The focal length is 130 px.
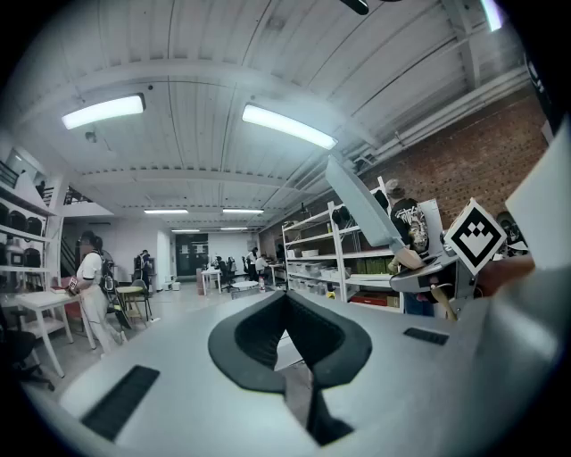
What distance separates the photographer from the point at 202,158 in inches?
79.50

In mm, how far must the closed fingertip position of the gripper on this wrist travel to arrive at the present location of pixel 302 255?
3328

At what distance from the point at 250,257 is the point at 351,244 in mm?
3911

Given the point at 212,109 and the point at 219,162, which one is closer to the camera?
the point at 212,109

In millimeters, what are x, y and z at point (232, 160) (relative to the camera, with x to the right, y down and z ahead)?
(-936, -1222, 2235)

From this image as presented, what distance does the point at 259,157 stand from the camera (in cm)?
228.0

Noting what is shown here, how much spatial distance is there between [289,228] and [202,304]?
316.5cm

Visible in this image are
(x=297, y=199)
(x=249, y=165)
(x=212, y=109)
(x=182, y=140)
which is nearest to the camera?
(x=212, y=109)

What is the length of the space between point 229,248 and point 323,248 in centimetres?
449.8

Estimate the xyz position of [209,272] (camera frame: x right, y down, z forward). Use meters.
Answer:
(-2.444, 1.517, 3.977)

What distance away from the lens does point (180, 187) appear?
108.50 inches

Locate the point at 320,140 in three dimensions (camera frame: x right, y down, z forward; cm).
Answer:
(46.9, -108.9, 149.6)

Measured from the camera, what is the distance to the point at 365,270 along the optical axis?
1.98m

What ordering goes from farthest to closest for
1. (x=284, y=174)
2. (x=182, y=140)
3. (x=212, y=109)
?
1. (x=284, y=174)
2. (x=182, y=140)
3. (x=212, y=109)

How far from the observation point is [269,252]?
6.29m

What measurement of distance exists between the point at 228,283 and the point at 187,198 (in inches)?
138.05

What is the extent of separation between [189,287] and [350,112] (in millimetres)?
7219

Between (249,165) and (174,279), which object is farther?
(174,279)

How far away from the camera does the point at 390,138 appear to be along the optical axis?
69.98 inches

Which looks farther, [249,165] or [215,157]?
[249,165]

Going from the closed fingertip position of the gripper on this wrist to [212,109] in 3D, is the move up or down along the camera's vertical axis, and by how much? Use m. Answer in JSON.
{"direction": "up", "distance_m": 1.474}

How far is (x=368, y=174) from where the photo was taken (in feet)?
7.46

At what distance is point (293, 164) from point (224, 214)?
367.4 cm

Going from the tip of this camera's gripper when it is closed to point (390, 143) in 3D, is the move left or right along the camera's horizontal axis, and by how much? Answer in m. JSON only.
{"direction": "right", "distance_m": 1.615}

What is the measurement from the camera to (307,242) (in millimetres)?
3866

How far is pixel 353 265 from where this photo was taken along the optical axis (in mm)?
2472

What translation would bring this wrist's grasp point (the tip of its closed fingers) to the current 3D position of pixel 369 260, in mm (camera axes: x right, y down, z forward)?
(1383, 488, 1811)
